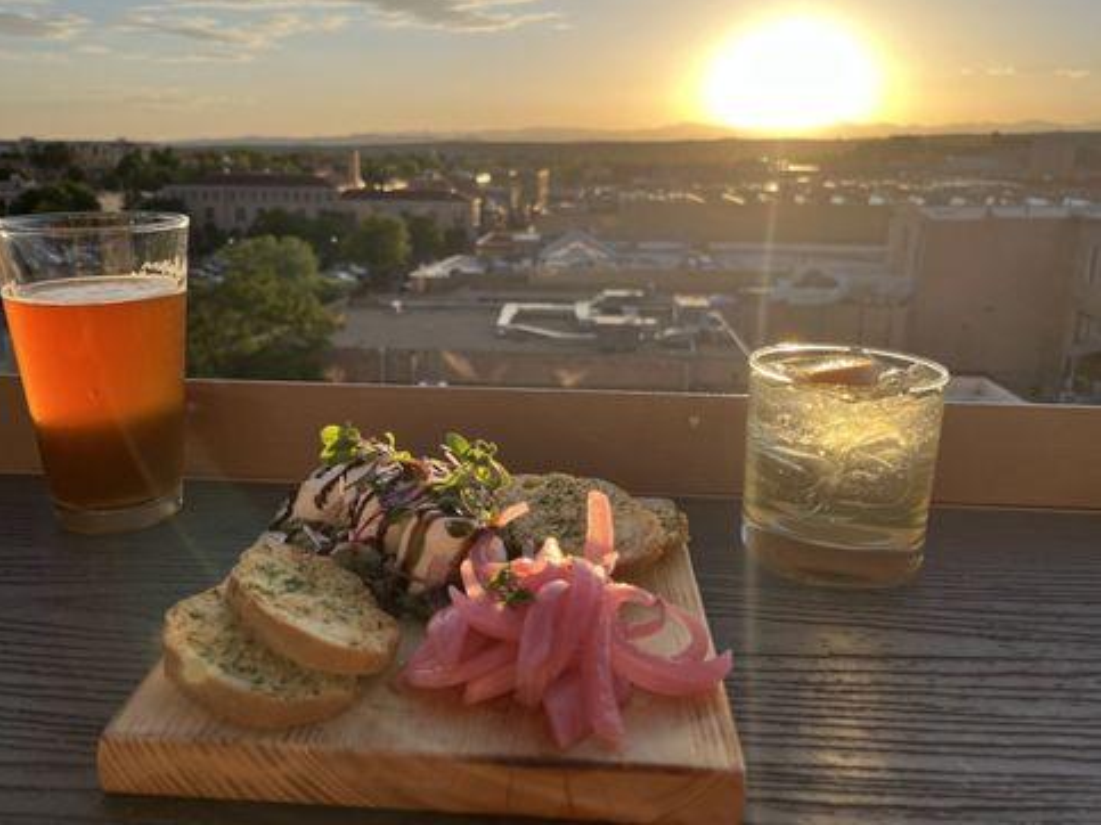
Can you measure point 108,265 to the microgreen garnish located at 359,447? Roughly 137 mm.
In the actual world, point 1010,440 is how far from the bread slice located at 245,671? Roughly 381 mm.
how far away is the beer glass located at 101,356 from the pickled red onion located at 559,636 Roughly 253 mm.
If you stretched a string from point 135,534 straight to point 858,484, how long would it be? Roughly 308 mm.
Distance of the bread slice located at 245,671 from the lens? Roughly 500 mm.
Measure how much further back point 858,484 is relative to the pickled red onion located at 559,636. Roughly 104 mm.
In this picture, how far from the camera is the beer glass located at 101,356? Roughly 637 mm.
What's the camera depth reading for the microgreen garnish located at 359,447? Roughly 625 mm.
